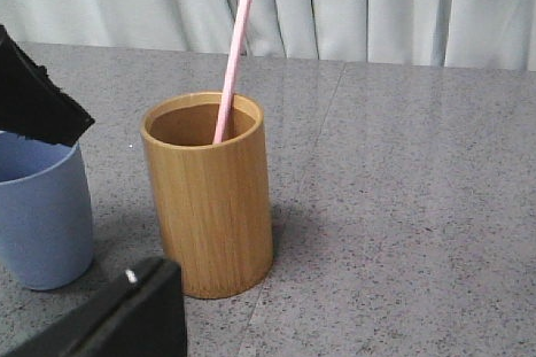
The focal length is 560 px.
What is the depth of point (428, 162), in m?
0.576
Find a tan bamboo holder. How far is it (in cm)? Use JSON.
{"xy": [209, 192], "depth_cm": 36.8}
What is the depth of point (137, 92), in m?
0.711
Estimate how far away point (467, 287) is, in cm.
42.6
